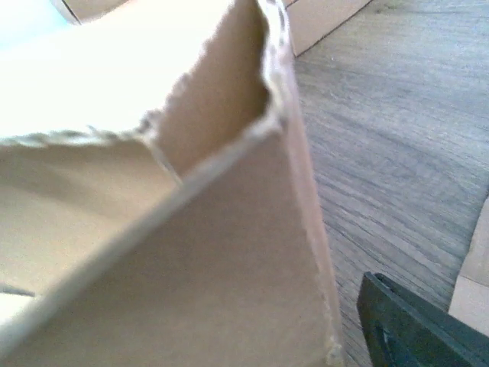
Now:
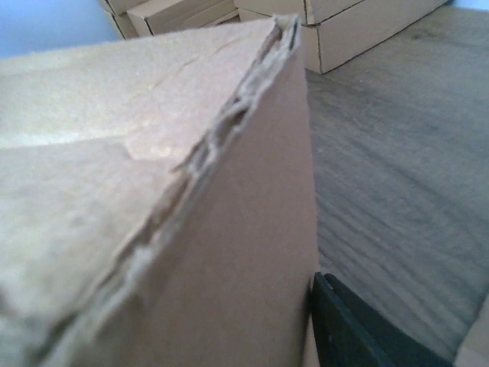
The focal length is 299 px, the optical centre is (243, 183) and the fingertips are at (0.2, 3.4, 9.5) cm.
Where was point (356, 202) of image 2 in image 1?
[345, 169]
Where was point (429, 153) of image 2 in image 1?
[404, 114]
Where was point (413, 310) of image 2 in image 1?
[411, 255]
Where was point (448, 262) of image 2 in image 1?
[436, 208]
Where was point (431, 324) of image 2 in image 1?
[428, 265]
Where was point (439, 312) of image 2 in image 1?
[434, 253]
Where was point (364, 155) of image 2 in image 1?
[345, 126]
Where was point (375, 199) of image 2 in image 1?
[362, 163]
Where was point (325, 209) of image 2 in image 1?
[317, 181]
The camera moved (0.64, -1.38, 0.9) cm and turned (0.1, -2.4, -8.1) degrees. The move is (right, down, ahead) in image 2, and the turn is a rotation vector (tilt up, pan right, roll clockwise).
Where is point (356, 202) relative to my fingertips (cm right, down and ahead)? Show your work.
Same point in image 1: (345, 169)
Lens distortion: small
Corrected for the turn = (345, 169) rotated by (-0.1, 2.4, 8.1) degrees = (360, 185)
Shift in y = 185 − 202 = -17 px
Pixels from centre = 185 − 183 = 2 px
Depth = (focal length × move down − pixels from centre × move ahead) / shift = (299 × (-1.38) − 2 × 0.9) / (-17) = (-412.62 − 1.8) / (-17) = -414.42 / (-17) = 24.4 cm
Right of the camera = (x − centre x) × depth / focal length = (356 − 243) × 24.4 / 299 = 9.2 cm
Down from the camera = (y − centre y) × depth / focal length = (202 − 183) × 24.4 / 299 = 1.6 cm
Offset = (right, down, depth) − fingertips = (9.2, 1.6, 24.4) − (0.2, 3.4, 9.5) = (9.0, -1.8, 14.9) cm
Between the fingers? no
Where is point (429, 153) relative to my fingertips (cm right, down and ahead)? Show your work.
Same point in image 1: (404, 114)
Lens distortion: small
Corrected for the turn = (404, 114) rotated by (-0.1, 2.4, 8.1) degrees = (429, 138)
Shift in y = 138 − 153 = -15 px
Pixels from centre = 138 − 183 = -45 px
Depth = (focal length × move down − pixels from centre × move ahead) / shift = (299 × (-1.38) − (-45) × 0.9) / (-15) = (-412.62 − (-40.5)) / (-15) = -372.12 / (-15) = 24.8 cm
Right of the camera ≈ 15.6 cm
Down from the camera ≈ -2.5 cm
Offset = (right, down, depth) − fingertips = (15.6, -2.5, 24.8) − (0.2, 3.4, 9.5) = (15.4, -5.9, 15.3) cm
Between the fingers? no
